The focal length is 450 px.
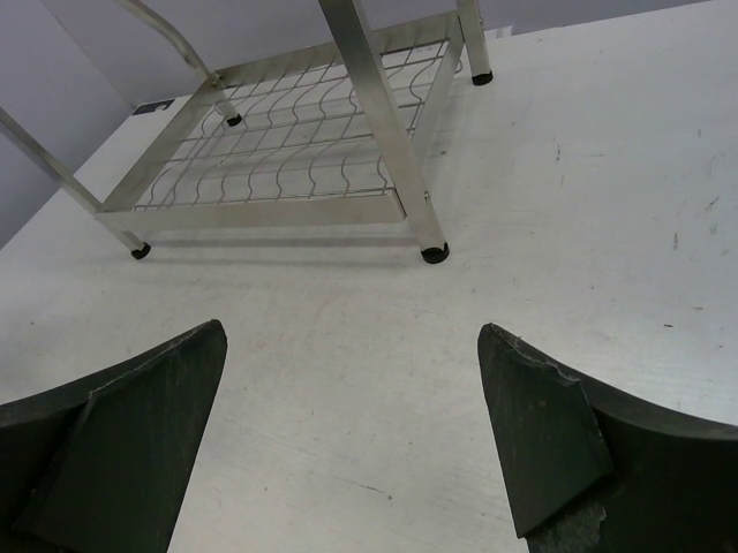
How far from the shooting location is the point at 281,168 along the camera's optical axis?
559 millimetres

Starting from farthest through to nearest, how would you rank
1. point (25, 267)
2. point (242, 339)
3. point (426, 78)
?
point (25, 267) > point (426, 78) > point (242, 339)

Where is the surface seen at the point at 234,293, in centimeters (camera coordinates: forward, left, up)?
(44.9, 13.4, -1.0)

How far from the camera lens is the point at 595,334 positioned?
29.2 centimetres

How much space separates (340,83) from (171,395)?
61.4cm

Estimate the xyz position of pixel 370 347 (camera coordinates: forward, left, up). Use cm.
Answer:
(35.1, -0.1, -5.0)

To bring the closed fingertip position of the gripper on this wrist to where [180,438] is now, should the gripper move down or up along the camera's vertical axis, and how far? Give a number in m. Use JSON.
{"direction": "down", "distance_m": 0.023}

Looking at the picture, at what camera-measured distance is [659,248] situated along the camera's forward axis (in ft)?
1.022

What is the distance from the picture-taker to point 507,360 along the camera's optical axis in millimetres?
119

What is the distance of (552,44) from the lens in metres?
0.511

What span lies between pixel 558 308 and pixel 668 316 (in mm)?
65

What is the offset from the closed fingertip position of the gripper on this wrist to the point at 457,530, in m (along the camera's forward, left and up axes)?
(0.103, -0.056, -0.123)

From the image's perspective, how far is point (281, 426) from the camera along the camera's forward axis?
0.336 meters

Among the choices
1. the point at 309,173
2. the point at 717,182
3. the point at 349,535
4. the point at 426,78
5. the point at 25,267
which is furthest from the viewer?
the point at 25,267

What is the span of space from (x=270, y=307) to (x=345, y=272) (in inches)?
3.04

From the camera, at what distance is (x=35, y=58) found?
2.604ft

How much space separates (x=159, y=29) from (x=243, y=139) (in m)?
0.166

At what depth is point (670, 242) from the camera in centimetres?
31.1

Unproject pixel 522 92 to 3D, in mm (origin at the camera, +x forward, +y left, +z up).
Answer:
(477, -163, 203)

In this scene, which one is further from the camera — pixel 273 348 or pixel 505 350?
pixel 273 348

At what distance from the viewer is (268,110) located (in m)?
0.675

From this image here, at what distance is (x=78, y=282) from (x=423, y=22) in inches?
20.84

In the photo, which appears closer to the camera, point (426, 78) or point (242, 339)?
point (242, 339)

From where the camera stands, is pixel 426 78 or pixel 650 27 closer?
pixel 650 27

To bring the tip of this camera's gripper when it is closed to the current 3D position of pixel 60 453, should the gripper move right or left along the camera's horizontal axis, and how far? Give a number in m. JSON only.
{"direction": "left", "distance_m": 0.043}

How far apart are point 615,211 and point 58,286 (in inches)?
25.56

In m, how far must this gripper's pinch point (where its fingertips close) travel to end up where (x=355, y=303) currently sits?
0.234
